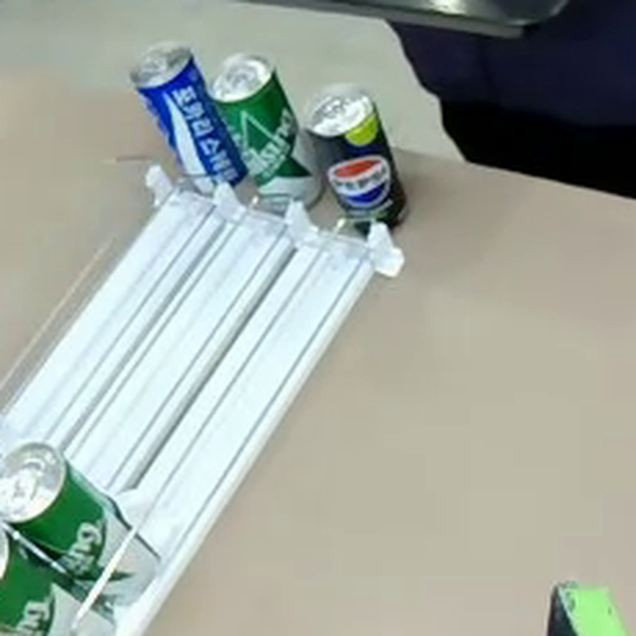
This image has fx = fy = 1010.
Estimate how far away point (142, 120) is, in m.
0.94
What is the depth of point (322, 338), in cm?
71.6
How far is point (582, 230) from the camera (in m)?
0.70
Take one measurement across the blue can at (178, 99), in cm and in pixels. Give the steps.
Real size: about 12.5 cm
Endpoints: (152, 47), (219, 181)
Apparent size = sqrt((219 - 152)^2 + (181 - 47)^2) = 150 px
